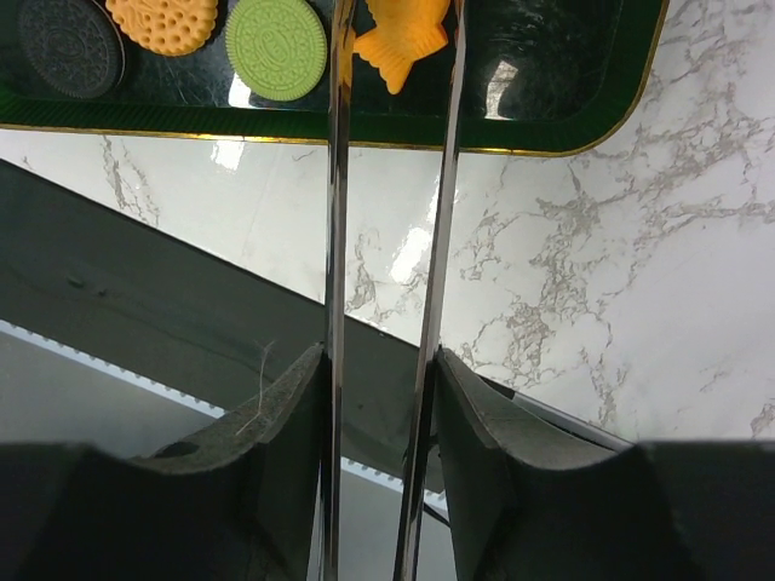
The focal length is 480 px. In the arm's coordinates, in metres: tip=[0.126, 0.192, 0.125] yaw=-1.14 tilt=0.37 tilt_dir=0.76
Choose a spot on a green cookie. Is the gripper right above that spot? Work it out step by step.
Green cookie: pixel (276, 46)
Going straight down, the gripper lands at: (408, 222)
Gap right in the image ~ -0.057 m
Gap up in the image ~ 0.084 m
Image right, in the arm's axes = (cos(yaw), sin(yaw)) = (cos(-1.14), sin(-1.14)) = (0.418, -0.909)
Image up, in the arm's axes = (-sin(yaw), cos(yaw)) = (0.909, 0.418)
Move = gap right * image right + gap up * image up = -0.057 * (0.418, -0.909) + 0.084 * (0.909, 0.418) = (0.053, 0.087) m
New position = tip + move = (0.126, 0.192) + (0.053, 0.087) = (0.179, 0.279) m
Distance to move = sqrt(0.053**2 + 0.087**2) = 0.102 m
Lined up (within 0.02 m)? 0.102 >= 0.02, so no
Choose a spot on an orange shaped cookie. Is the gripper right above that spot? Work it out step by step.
Orange shaped cookie: pixel (406, 42)
Going straight down, the gripper lands at: (408, 222)
Gap right in the image ~ -0.001 m
Gap up in the image ~ 0.085 m
Image right, in the arm's axes = (cos(yaw), sin(yaw)) = (cos(-1.14), sin(-1.14)) = (0.418, -0.909)
Image up, in the arm's axes = (-sin(yaw), cos(yaw)) = (0.909, 0.418)
Move = gap right * image right + gap up * image up = -0.001 * (0.418, -0.909) + 0.085 * (0.909, 0.418) = (0.077, 0.036) m
New position = tip + move = (0.126, 0.192) + (0.077, 0.036) = (0.203, 0.228) m
Distance to move = sqrt(0.077**2 + 0.036**2) = 0.085 m
Lined up (within 0.02 m)? 0.085 >= 0.02, so no
